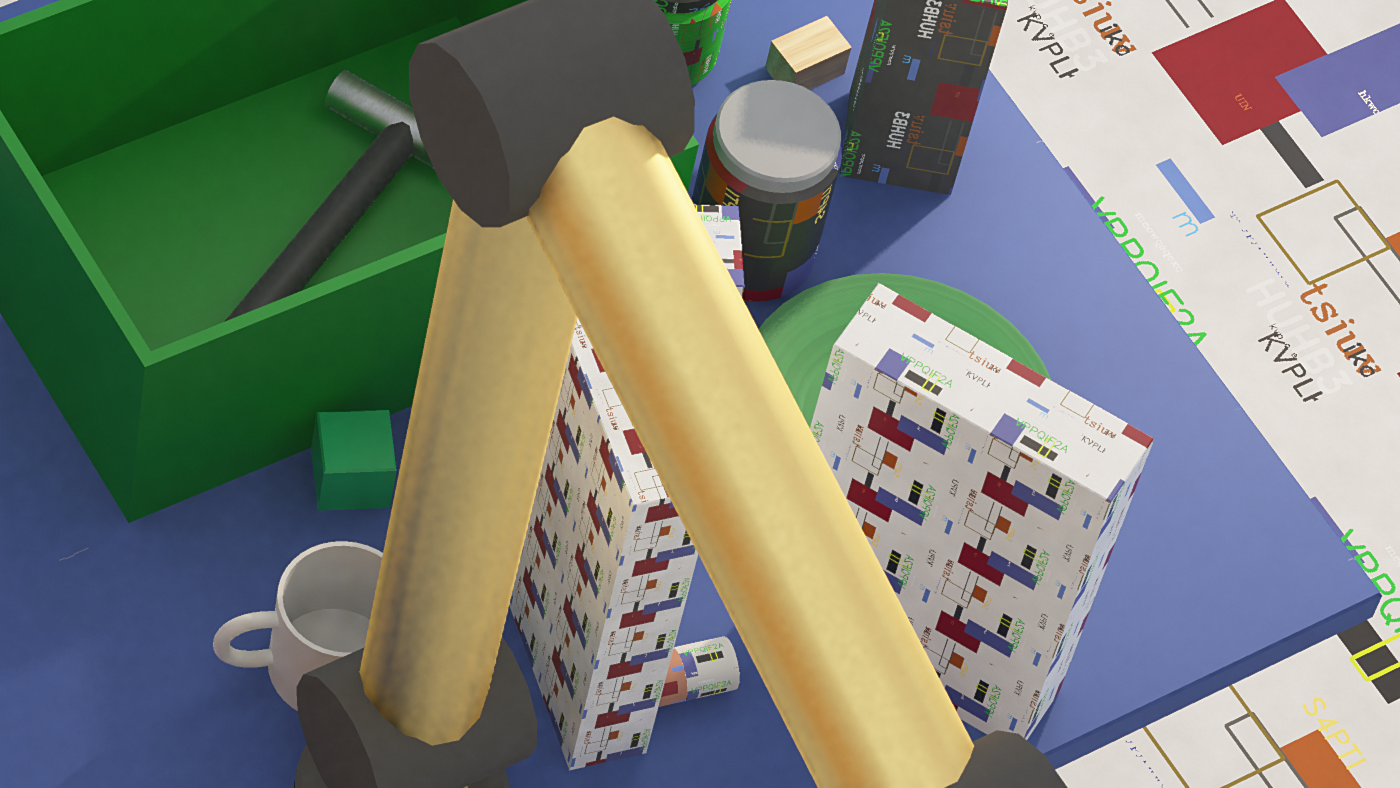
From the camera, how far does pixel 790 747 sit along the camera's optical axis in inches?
133.73

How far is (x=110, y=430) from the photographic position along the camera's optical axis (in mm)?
3383

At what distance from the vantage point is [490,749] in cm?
321.5

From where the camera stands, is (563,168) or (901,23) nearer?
(563,168)

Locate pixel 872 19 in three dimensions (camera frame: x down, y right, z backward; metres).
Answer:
(-0.239, 0.110, -3.587)

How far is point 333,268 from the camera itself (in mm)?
3542

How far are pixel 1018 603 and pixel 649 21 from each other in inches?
27.63

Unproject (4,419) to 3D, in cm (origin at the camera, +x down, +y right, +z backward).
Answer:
(1.6, -42.6, -344.9)

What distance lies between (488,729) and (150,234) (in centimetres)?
49.4

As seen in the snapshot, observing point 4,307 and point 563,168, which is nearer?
point 563,168

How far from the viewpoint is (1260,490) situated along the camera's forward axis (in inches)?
139.77

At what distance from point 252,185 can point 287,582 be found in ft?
1.117

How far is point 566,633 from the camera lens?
3.311m

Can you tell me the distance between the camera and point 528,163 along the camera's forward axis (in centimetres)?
268.0

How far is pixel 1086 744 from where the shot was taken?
3.442 metres

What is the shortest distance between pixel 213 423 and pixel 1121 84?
137.2 cm
